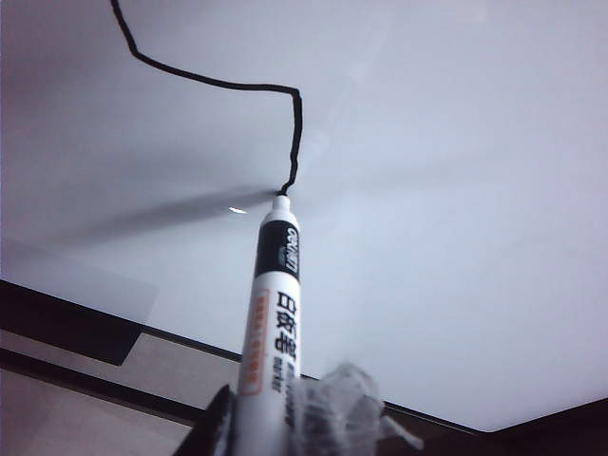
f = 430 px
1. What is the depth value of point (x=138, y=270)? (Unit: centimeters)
27.9 centimeters
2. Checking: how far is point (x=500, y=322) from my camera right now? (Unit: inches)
8.9 inches
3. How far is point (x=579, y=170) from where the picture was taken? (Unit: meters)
0.140 meters
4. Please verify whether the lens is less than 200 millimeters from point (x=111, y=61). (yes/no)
yes
